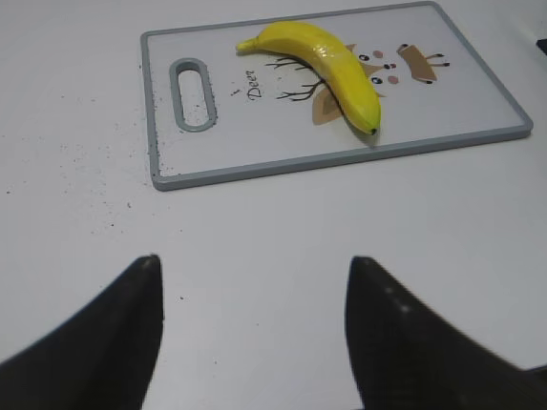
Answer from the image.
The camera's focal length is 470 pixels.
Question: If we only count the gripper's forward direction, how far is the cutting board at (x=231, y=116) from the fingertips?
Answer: 34.7 cm or so.

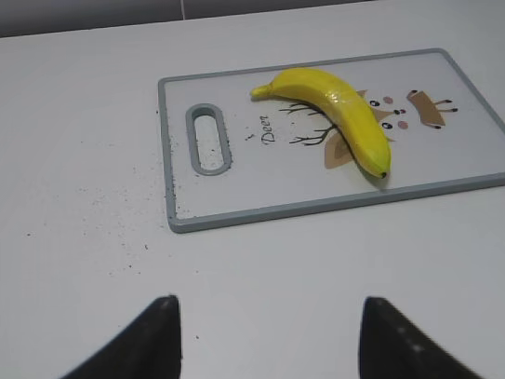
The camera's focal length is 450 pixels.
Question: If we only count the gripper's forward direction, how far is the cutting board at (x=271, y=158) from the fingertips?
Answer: 35.0 cm or so.

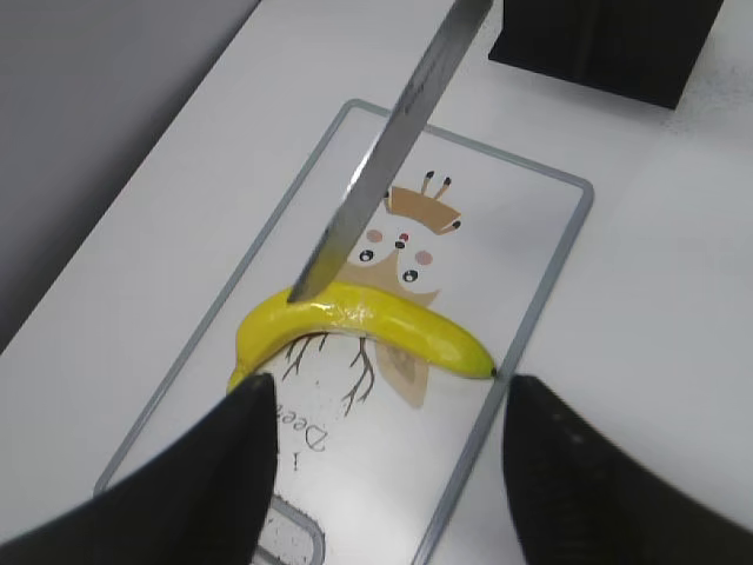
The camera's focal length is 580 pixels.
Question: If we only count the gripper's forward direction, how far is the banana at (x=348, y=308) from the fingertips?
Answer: 24.8 cm or so.

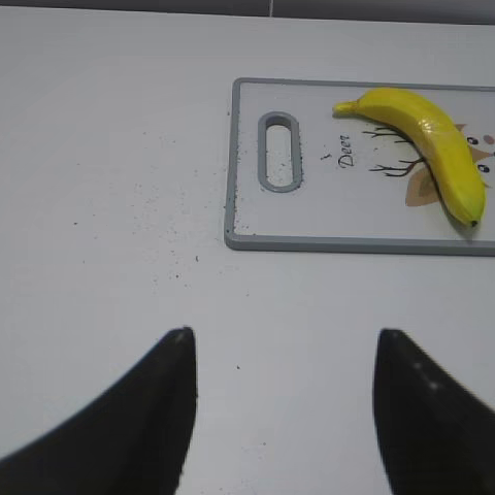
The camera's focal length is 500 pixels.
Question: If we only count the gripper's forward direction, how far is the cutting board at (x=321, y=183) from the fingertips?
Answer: 34.4 cm or so.

